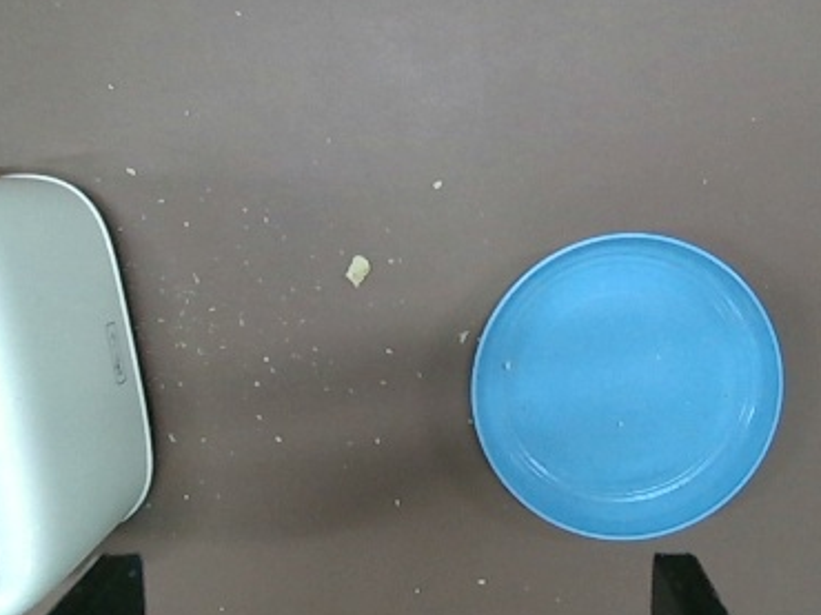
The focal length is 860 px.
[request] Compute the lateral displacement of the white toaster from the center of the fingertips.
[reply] Left: 19.8 cm
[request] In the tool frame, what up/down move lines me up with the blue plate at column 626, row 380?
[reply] Down: 6.0 cm
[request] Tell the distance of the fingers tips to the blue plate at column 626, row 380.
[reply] 41.8 cm
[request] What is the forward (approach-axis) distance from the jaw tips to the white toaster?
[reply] 26.2 cm
